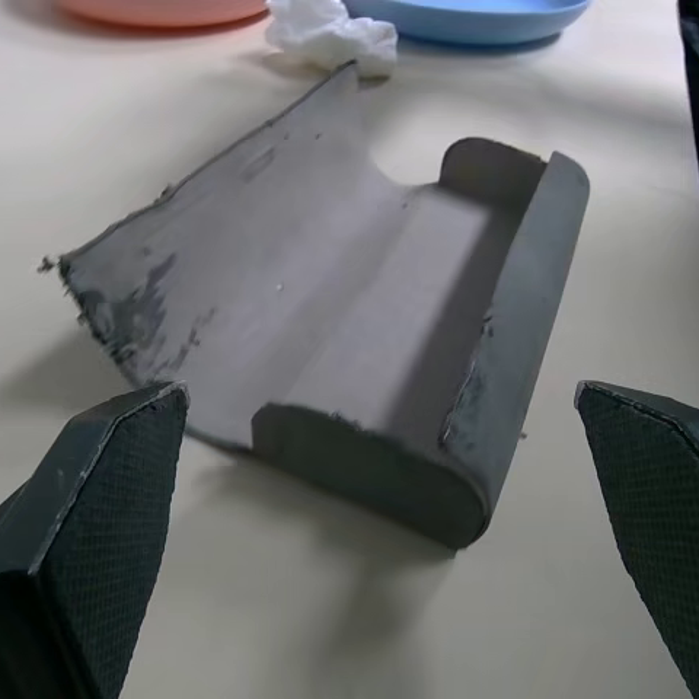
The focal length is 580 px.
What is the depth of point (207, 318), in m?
0.173
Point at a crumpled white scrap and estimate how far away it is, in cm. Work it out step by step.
Pixel: (326, 34)
Opposite edges: (269, 25), (395, 46)
Size in pixels = sqrt((395 - 269)^2 + (46 - 25)^2) = 128 px
True size ≈ 7.5 cm
Distance = focal length * true size / size in pixels = 580 * 7.5 / 128 = 34.0 cm
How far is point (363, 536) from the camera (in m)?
0.133
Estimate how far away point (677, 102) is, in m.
0.348
